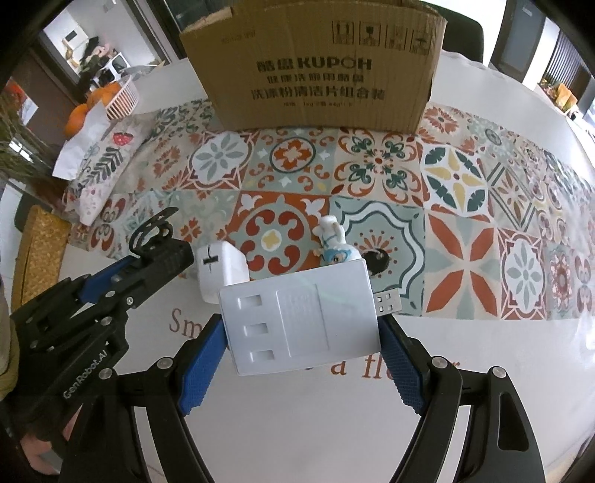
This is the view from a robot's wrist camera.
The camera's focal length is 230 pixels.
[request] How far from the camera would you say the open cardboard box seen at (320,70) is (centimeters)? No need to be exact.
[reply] about 16 centimeters
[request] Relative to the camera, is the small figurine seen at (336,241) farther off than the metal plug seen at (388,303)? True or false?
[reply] true
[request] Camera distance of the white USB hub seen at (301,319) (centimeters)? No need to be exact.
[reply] about 10 centimeters
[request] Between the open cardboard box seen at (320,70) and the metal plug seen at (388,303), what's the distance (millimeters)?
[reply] about 198 millimeters
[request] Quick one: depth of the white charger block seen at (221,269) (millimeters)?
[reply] about 157 millimeters
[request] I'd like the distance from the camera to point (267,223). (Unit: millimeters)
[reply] about 211 millimeters
